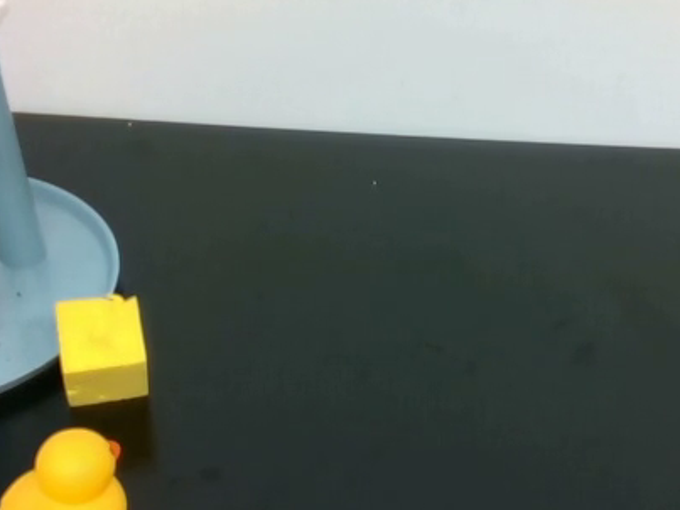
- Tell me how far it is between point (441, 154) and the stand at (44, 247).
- 20.1 cm.
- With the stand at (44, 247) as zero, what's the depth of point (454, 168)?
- 7.9 cm.
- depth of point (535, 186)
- 50.5 cm.
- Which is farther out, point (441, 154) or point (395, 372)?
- Point (441, 154).
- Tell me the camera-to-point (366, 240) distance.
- 46.2 cm.
